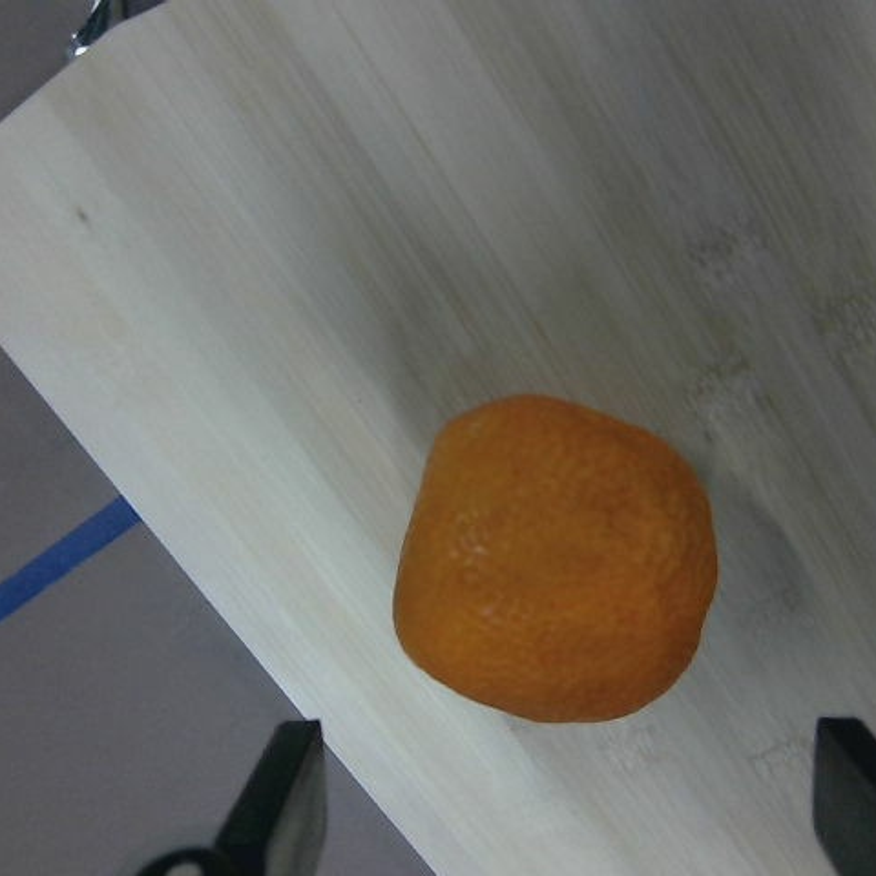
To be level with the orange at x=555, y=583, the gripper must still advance 0.6 inches.
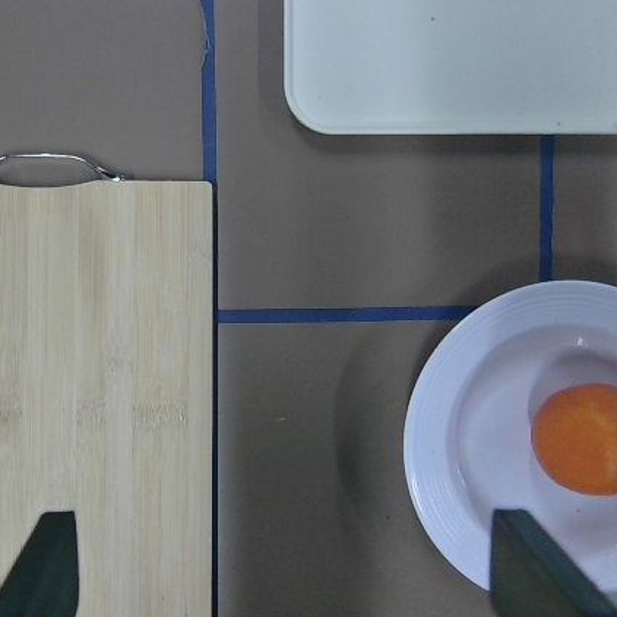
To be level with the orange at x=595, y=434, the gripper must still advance 10.0 inches.
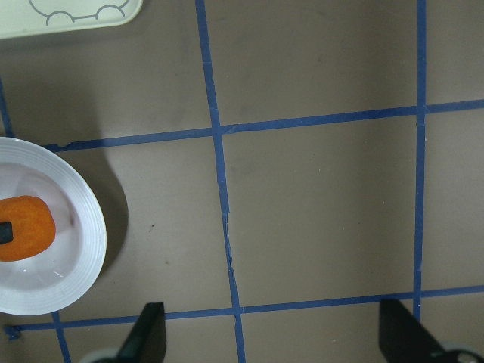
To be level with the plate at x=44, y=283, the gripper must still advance 10.6 inches.
